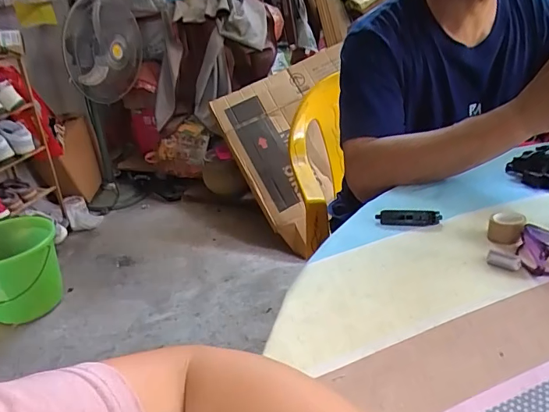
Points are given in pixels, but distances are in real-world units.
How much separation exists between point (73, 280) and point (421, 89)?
67.72 inches

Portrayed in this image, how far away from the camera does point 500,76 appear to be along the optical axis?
2.671ft

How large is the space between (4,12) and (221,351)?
2319 millimetres

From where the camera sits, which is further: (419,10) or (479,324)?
(419,10)

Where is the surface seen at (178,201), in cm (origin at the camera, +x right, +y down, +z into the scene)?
(-60.0, -2.7, 275.4)

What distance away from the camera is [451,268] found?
0.455m

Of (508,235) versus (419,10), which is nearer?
(508,235)

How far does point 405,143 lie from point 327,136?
84.9 cm

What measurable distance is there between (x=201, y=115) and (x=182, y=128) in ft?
0.520

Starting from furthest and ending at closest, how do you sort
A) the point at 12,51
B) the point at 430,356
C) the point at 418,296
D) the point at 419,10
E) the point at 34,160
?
1. the point at 34,160
2. the point at 12,51
3. the point at 419,10
4. the point at 418,296
5. the point at 430,356

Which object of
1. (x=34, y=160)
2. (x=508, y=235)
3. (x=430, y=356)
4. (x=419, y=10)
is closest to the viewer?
(x=430, y=356)

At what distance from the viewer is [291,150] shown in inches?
51.93

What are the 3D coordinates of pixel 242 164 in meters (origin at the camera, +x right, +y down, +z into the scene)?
(-0.165, -0.213, 2.239)

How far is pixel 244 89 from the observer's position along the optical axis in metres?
2.403

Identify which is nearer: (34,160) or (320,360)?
(320,360)

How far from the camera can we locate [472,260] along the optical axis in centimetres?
46.7

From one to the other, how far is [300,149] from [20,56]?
1.485 m

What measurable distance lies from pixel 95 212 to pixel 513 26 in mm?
2361

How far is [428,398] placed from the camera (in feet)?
1.040

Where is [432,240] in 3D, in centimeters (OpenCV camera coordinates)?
(18.1, 4.0, 50.3)

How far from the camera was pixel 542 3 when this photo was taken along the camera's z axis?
807 millimetres

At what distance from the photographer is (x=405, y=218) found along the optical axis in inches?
21.33

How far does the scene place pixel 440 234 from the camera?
0.513 meters
